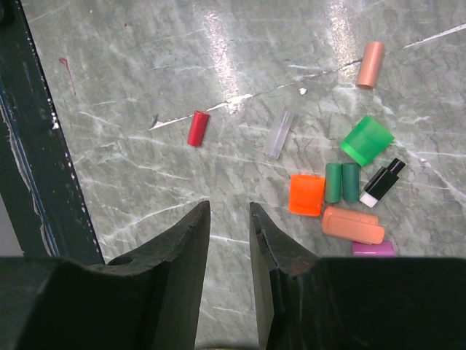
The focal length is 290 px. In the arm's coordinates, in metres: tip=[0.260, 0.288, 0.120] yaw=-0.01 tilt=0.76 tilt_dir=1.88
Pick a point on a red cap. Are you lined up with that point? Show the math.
Red cap: pixel (201, 117)
Where the gripper would land if lowered vertically: (268, 176)
Error right in the image ≈ -0.059 m
Error up in the image ≈ 0.050 m
Image right, in the arm's axes = (cos(yaw), sin(yaw)) = (cos(-0.01), sin(-0.01)) = (1.000, -0.010)
Image up, in the arm's axes = (-sin(yaw), cos(yaw)) = (0.010, 1.000)
Move = error right * image right + error up * image up = -0.059 * (1.000, -0.010) + 0.050 * (0.010, 1.000) = (-0.058, 0.051) m
New position = tip + move = (0.260, 0.288) + (-0.058, 0.051) = (0.202, 0.339) m
Length of the move = sqrt((-0.058)^2 + 0.051^2) = 0.077 m
Lined up (within 0.02 m)? 0.077 >= 0.02, so no
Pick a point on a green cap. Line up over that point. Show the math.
Green cap: pixel (369, 138)
Where the gripper would land if lowered vertically: (268, 176)
Error right in the image ≈ 0.078 m
Error up in the image ≈ 0.034 m
Image right, in the arm's axes = (cos(yaw), sin(yaw)) = (cos(-0.01), sin(-0.01)) = (1.000, -0.010)
Image up, in the arm's axes = (-sin(yaw), cos(yaw)) = (0.010, 1.000)
Move = error right * image right + error up * image up = 0.078 * (1.000, -0.010) + 0.034 * (0.010, 1.000) = (0.078, 0.033) m
New position = tip + move = (0.260, 0.288) + (0.078, 0.033) = (0.338, 0.321) m
Length of the move = sqrt(0.078^2 + 0.033^2) = 0.085 m
Already lined up (within 0.02 m)? 0.085 >= 0.02, so no
